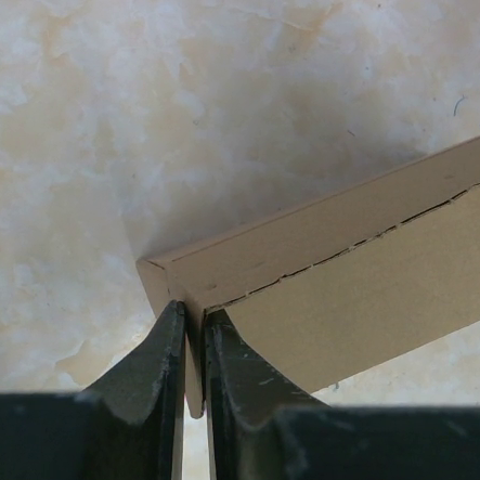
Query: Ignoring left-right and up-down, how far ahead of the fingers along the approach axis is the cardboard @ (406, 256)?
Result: 1.3in along the approach axis.
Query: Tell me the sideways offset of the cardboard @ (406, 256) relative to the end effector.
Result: From here, 3.2in to the right.
